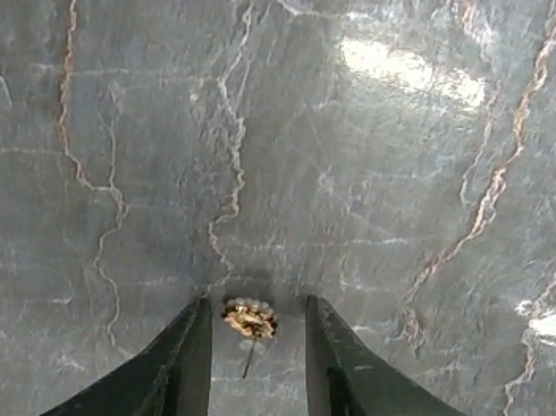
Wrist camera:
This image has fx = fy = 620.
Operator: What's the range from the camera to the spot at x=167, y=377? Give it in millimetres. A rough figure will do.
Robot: ~94 mm.
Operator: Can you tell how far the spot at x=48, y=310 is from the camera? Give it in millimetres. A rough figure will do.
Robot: ~148 mm.
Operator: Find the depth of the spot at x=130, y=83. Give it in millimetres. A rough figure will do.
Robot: ~122 mm.
